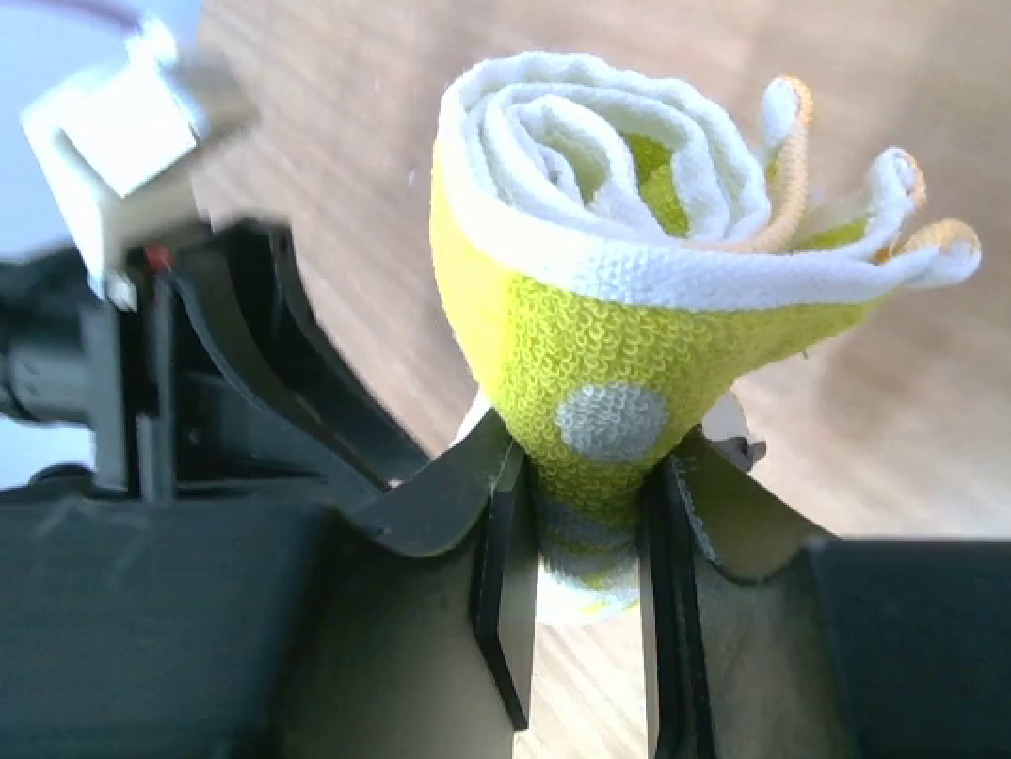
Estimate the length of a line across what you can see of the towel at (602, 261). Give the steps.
True span ≈ 5.5 cm
Edges: (443, 98), (727, 389)
Span in pixels = √((727 − 443)² + (389 − 98)²) = 407 px
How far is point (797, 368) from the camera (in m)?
0.243
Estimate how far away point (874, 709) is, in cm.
3.4
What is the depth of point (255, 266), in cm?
26.9
